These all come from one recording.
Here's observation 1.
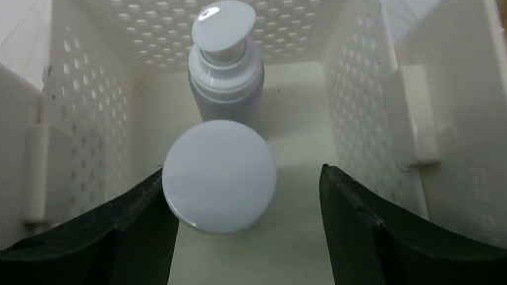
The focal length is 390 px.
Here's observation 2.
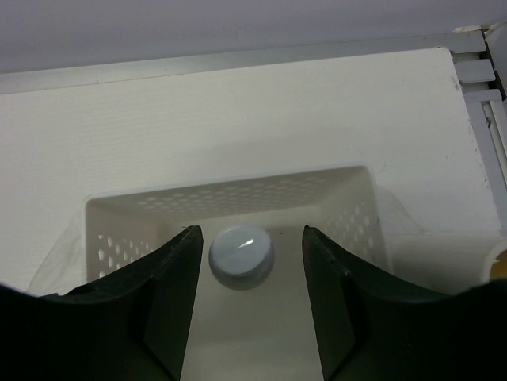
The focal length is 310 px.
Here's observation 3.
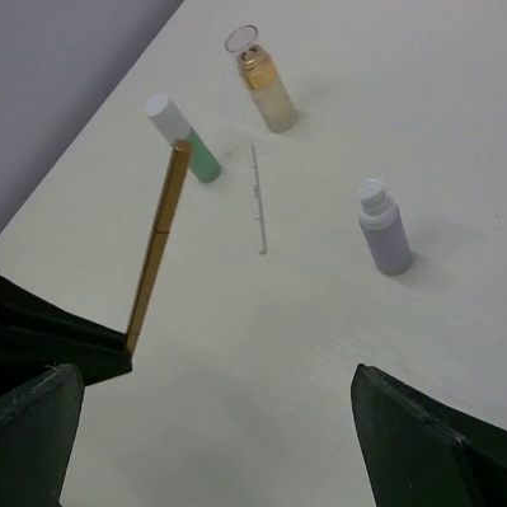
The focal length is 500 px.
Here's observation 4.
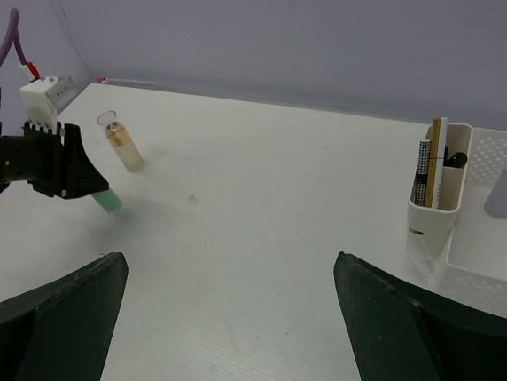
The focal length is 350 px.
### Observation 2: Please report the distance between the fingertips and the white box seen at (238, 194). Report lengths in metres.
0.019 metres

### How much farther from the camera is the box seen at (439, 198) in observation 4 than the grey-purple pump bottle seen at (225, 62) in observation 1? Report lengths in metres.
0.242 metres

